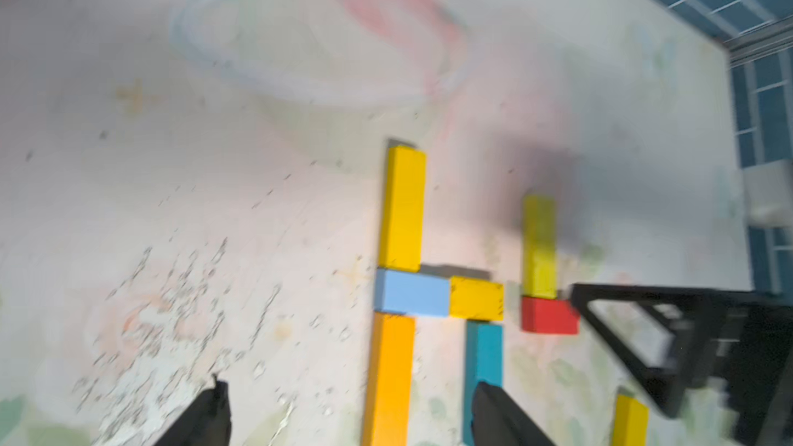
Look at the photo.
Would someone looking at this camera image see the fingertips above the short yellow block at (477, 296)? no
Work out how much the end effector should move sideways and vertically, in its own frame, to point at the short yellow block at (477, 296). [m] right: 0.103 m, then down: 0.129 m
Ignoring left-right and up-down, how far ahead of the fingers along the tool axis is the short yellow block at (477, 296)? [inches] roughly 6.6 in
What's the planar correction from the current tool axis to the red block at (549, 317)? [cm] right: 17.9 cm, then down: 16.6 cm
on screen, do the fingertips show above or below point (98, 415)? above
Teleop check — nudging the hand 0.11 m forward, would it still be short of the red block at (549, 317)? yes
